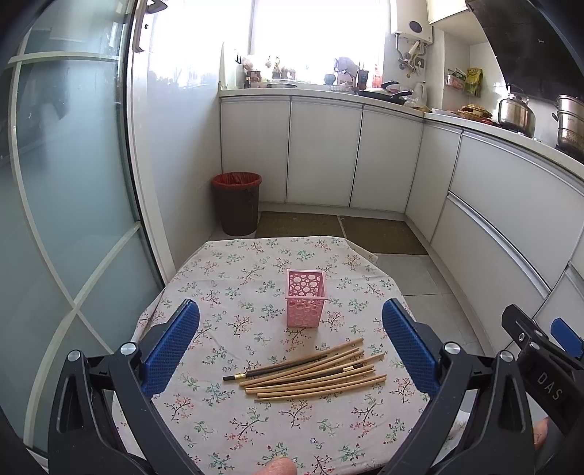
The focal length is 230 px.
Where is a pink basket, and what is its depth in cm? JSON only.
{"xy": [307, 307], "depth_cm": 41.4}
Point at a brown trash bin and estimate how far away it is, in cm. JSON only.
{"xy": [236, 190], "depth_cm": 105.8}
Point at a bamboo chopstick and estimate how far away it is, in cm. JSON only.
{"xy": [349, 386], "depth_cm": 33.1}
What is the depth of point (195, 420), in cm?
25.5
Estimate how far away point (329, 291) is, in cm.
54.3
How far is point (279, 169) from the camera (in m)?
1.28
